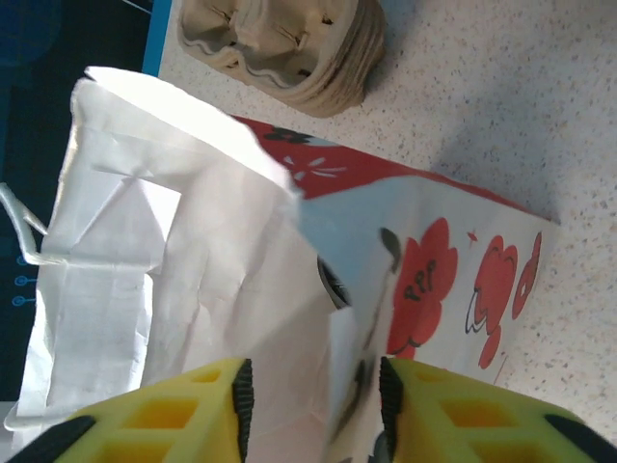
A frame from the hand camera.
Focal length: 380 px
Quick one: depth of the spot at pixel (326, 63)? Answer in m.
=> 0.274 m
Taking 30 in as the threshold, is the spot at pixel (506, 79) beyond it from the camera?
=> no
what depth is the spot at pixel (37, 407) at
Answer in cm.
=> 15.8 cm
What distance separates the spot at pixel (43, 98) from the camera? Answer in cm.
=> 57.0 cm
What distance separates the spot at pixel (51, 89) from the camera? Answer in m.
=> 0.574 m
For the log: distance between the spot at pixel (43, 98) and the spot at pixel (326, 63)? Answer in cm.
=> 52.0 cm
